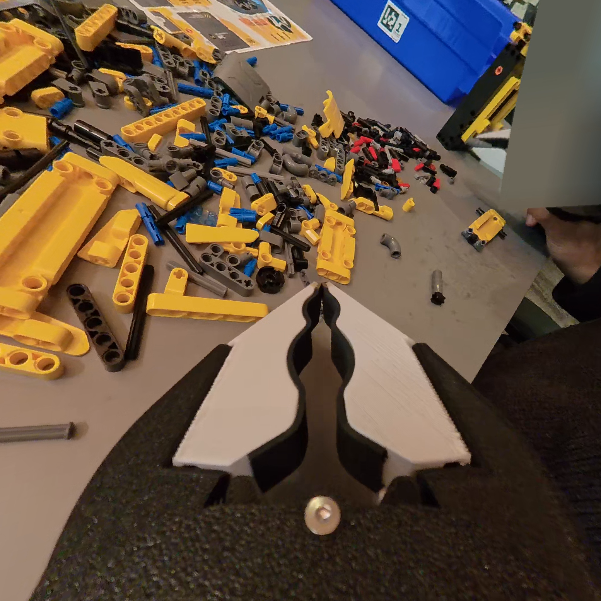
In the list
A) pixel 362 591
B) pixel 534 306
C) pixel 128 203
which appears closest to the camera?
pixel 362 591

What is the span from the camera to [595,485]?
15.1 cm

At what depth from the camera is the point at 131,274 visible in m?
0.146

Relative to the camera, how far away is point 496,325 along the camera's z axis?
0.240 metres

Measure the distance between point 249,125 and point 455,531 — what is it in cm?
26.2

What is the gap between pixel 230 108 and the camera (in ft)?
0.778

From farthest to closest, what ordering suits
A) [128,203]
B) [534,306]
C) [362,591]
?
[534,306]
[128,203]
[362,591]

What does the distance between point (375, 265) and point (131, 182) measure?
154mm

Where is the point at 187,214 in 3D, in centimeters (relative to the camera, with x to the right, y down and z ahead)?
(-6.0, -4.6, 17.9)

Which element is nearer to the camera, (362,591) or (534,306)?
(362,591)

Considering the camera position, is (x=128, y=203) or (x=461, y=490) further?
(x=128, y=203)

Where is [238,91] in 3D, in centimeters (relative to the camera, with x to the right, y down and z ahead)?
(-4.5, -15.7, 24.9)

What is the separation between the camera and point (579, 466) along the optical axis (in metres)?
0.161

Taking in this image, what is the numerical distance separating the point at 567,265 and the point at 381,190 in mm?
240

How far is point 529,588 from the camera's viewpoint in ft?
0.129

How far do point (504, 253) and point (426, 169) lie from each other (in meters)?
0.120

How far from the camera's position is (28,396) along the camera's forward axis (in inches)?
4.60

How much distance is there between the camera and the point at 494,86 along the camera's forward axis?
0.329m

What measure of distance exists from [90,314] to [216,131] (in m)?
0.151

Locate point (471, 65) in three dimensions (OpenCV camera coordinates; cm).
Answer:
(23.6, -31.9, 42.4)

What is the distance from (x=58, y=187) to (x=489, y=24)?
51.3cm

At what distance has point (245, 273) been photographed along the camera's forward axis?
17.2 centimetres
